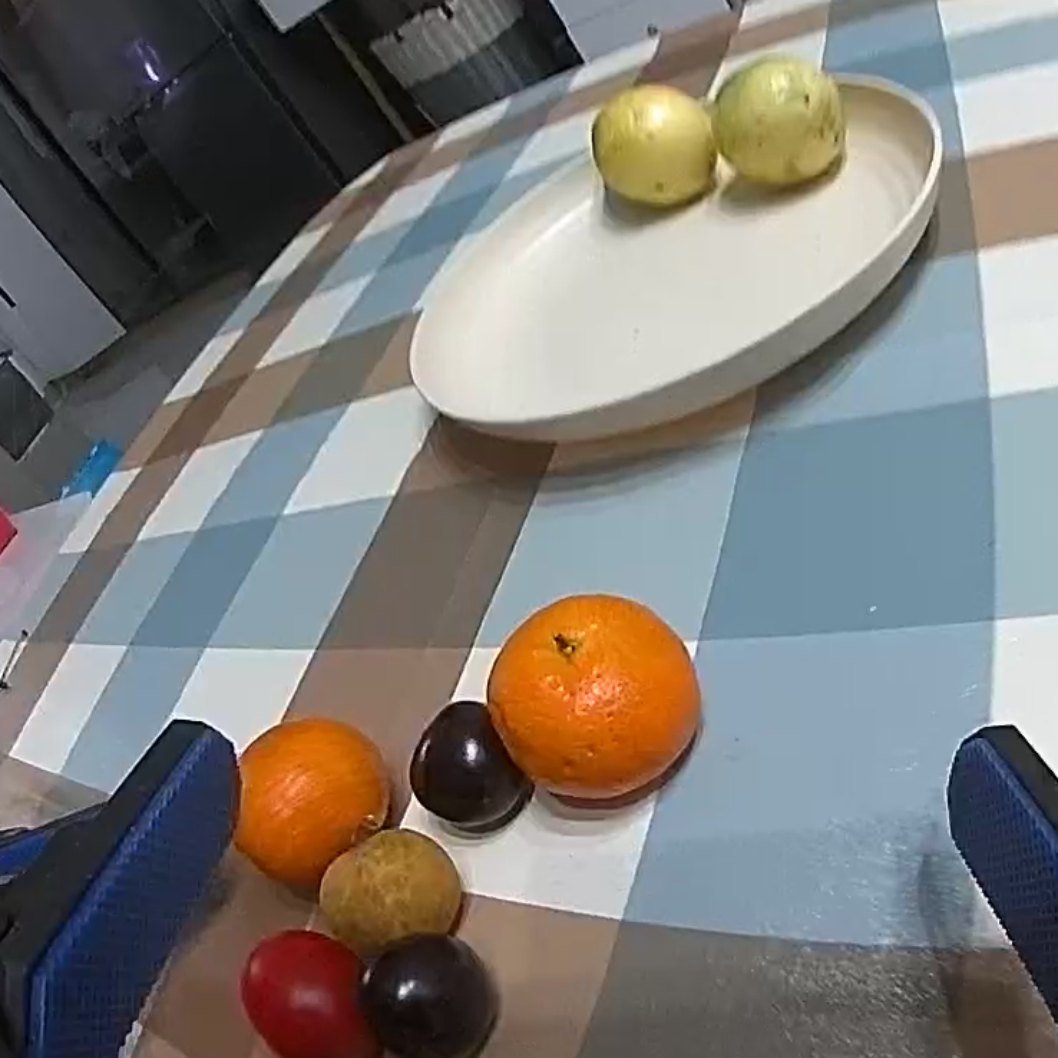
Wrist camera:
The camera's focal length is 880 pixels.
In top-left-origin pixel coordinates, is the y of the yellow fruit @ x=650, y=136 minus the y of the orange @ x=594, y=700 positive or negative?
negative
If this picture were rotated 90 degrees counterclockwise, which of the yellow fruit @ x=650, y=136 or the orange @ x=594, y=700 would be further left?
the yellow fruit
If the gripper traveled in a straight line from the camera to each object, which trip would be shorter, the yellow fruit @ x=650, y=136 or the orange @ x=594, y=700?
the orange
